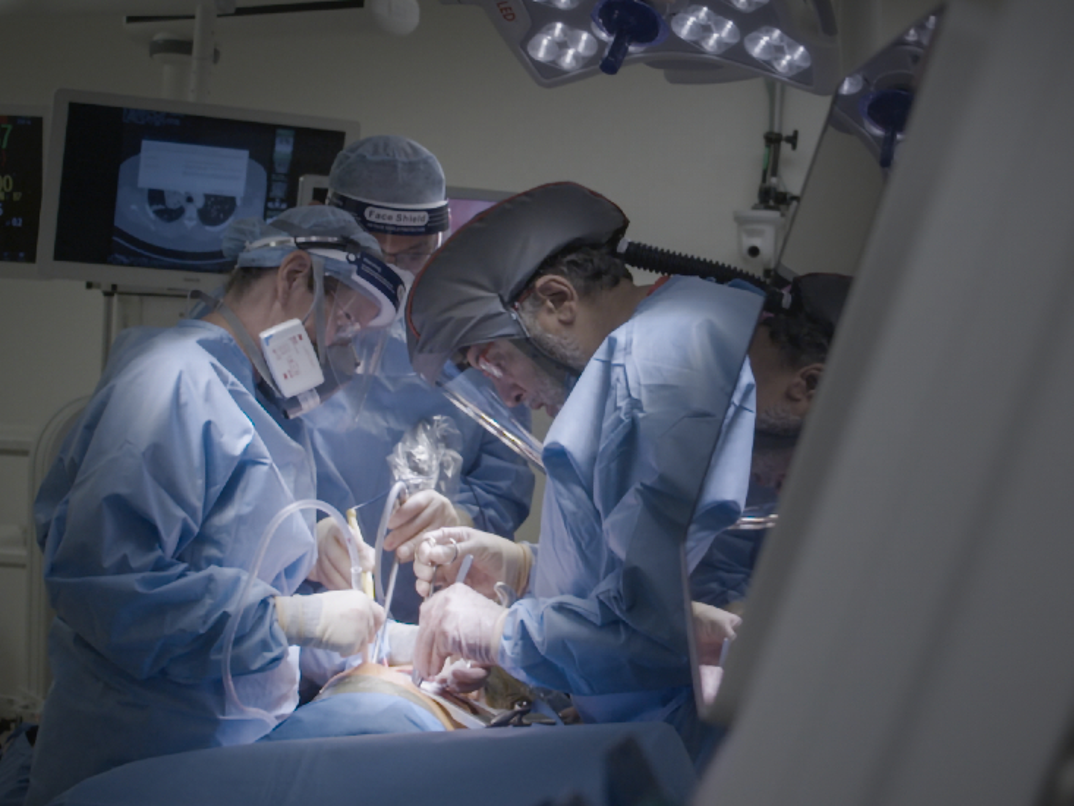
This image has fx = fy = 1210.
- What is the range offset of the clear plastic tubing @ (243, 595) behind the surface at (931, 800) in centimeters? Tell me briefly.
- Looks like 96.4 cm.
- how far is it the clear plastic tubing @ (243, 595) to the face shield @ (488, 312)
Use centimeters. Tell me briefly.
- Close to 54.9 cm.
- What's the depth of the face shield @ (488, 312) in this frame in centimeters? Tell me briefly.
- I'd estimate 184.4 cm.
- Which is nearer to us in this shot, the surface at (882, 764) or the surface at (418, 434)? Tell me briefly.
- the surface at (882, 764)
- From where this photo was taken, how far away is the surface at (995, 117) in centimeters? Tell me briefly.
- 70.7 cm.
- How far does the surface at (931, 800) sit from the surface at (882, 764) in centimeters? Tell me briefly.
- Around 3.8 cm.
